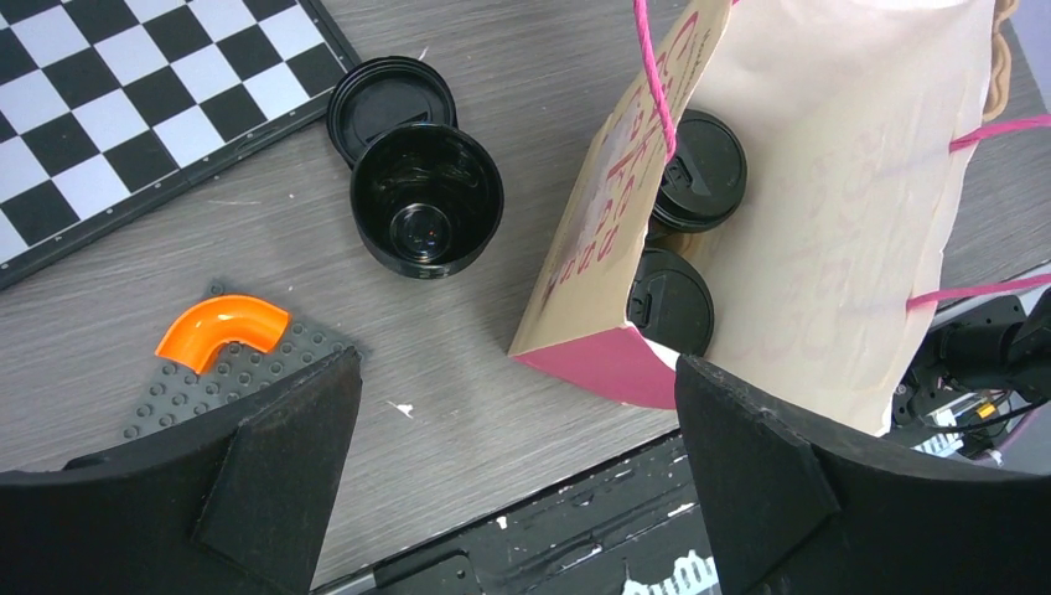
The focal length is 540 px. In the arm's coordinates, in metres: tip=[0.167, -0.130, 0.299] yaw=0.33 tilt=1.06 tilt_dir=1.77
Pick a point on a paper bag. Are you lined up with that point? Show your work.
Paper bag: at (844, 83)
Spot straight below the gripper: (439, 383)
Error right in the picture ~ 0.213 m
Error up in the picture ~ 0.168 m
Picture right, in the arm's axes = (cos(yaw), sin(yaw)) = (cos(0.33), sin(0.33)) = (0.946, 0.324)
Picture up, in the arm's axes = (-sin(yaw), cos(yaw)) = (-0.324, 0.946)
Move = error right * picture right + error up * picture up = 0.213 * (0.946, 0.324) + 0.168 * (-0.324, 0.946) = (0.147, 0.228) m
Target = tip + move = (0.167, -0.130) + (0.147, 0.228) = (0.314, 0.098) m
Distance to move = sqrt(0.147**2 + 0.228**2) = 0.271 m
Lined up (within 0.02 m)? 0.271 >= 0.02, so no
